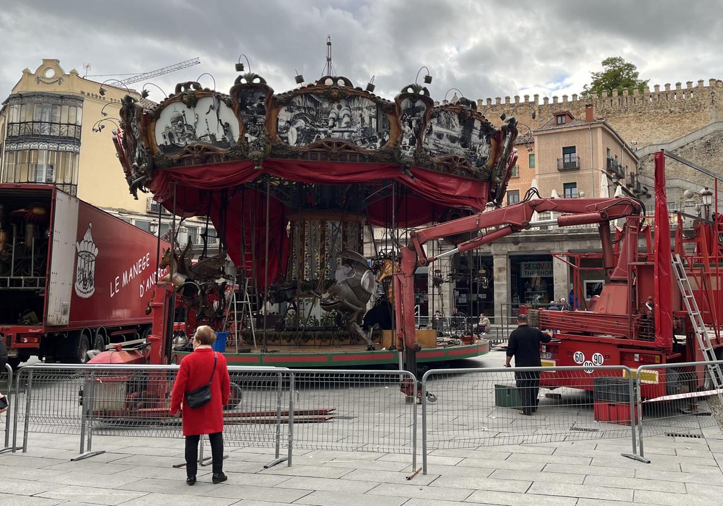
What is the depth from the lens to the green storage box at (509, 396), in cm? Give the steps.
Opposite edges: (494, 396), (520, 396)
True span across the view ≈ 31.3 cm
Apparent span = 520 − 494 = 26 px
Focal length ≈ 630 px
Depth = focal length × true span / apparent span = 630 × 31.3 / 26 = 758.4 cm
